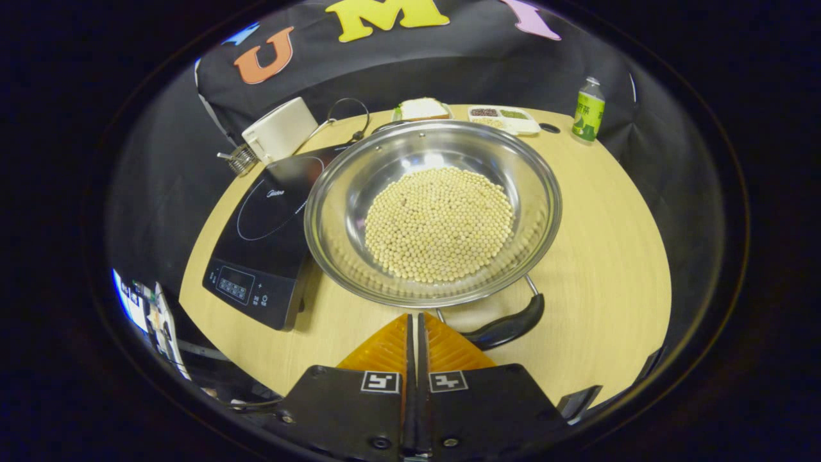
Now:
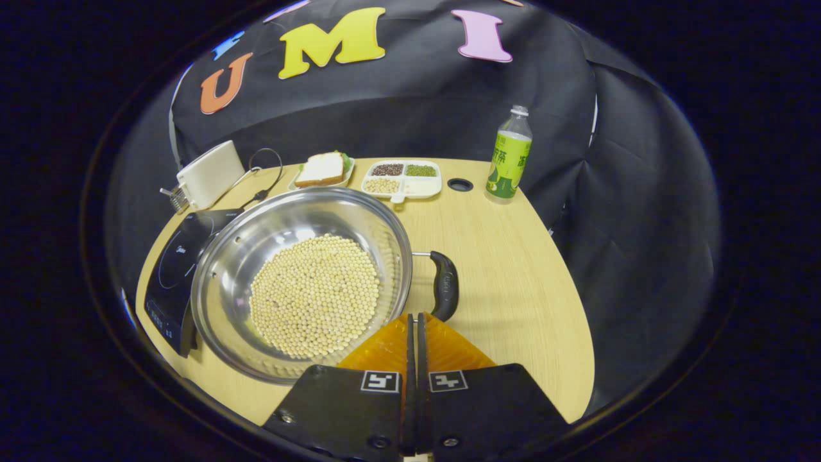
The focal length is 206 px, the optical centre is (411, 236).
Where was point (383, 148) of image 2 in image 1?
[466, 99]
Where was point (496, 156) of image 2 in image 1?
[581, 109]
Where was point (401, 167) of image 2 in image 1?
[495, 111]
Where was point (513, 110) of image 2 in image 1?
[588, 79]
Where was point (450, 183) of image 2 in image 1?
[541, 126]
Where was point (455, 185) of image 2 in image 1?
[545, 127]
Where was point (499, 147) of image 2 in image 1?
[582, 103]
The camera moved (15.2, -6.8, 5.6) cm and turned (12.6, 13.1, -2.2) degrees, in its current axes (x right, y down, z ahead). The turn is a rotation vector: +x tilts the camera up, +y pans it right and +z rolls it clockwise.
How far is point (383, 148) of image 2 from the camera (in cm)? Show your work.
Match in image 1: (466, 99)
Lens distortion: too large to triangulate
Depth by eye ≈ 62.5 cm
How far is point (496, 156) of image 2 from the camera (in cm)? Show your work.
Match in image 1: (581, 109)
Lens distortion: too large to triangulate
Depth by eye ≈ 32.1 cm
